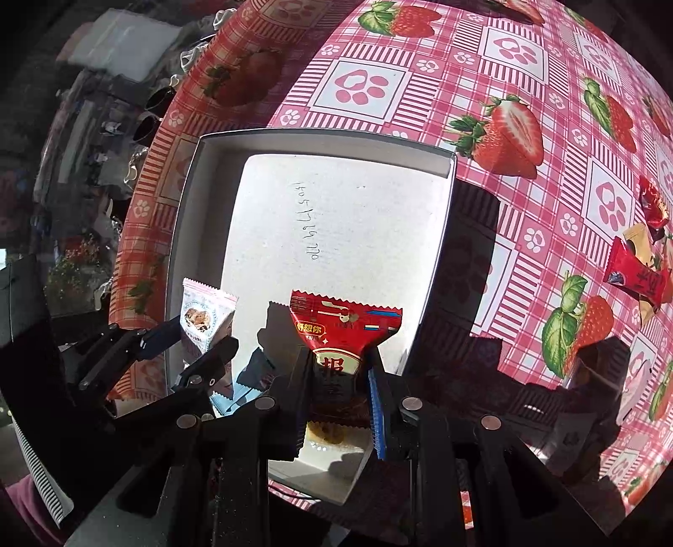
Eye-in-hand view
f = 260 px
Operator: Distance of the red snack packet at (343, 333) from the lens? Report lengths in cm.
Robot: 10.4
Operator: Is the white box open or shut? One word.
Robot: Open
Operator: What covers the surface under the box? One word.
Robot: Tablecloth
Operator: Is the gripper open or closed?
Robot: Closed on a red packet
